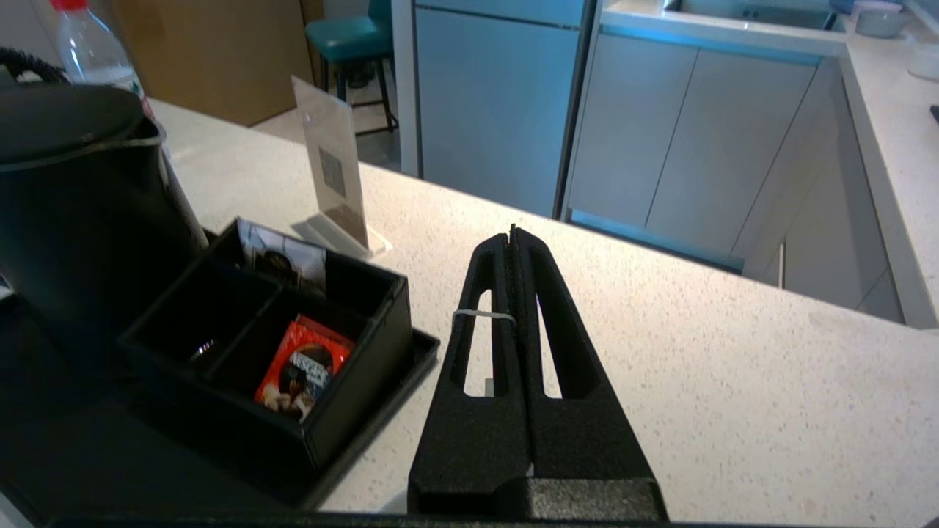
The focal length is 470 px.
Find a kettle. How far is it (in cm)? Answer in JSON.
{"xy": [103, 239], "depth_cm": 30.9}
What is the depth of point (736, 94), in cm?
125.0
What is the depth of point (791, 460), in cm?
32.4
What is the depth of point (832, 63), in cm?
111.3
